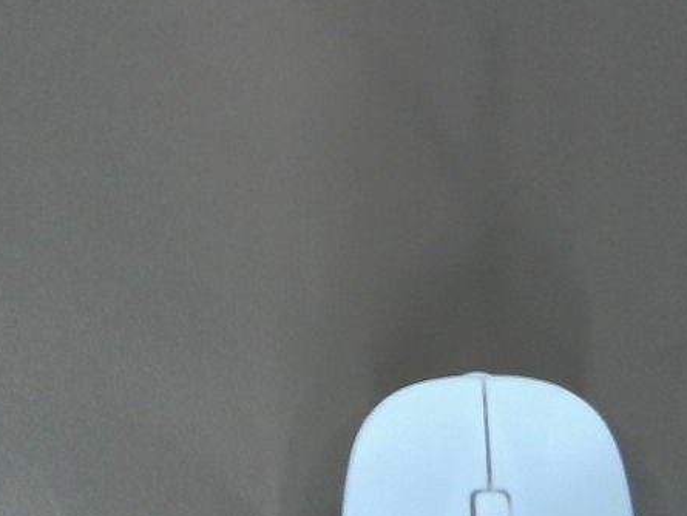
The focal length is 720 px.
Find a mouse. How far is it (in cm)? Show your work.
Location: (487, 487)
Edges: (345, 485), (627, 485)
Span in the image = 627 − 345 = 282 px
Physical span ≈ 5.0 cm
Depth = focal length × physical span ÷ span in the image = 720 × 5.0 ÷ 282 = 12.8 cm
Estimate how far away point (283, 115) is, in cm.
15.4
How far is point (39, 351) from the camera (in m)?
0.157
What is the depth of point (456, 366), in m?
0.159
